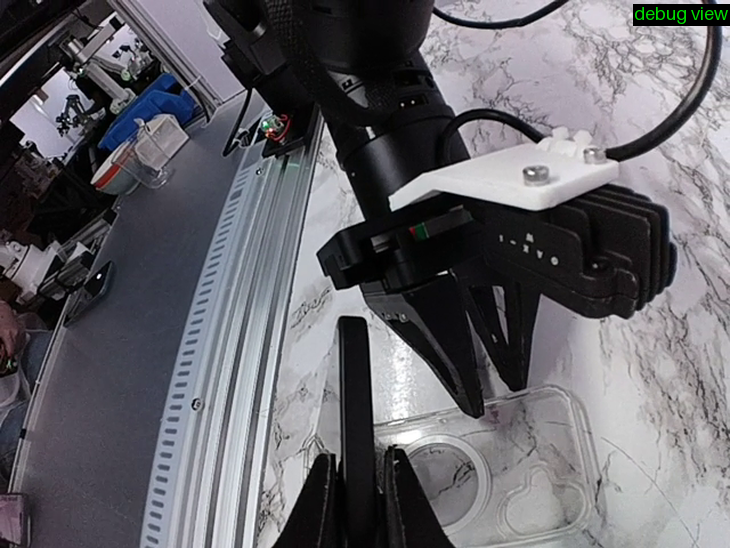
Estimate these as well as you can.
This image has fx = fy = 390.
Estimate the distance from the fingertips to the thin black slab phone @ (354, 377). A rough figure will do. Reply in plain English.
I estimate 25 millimeters.
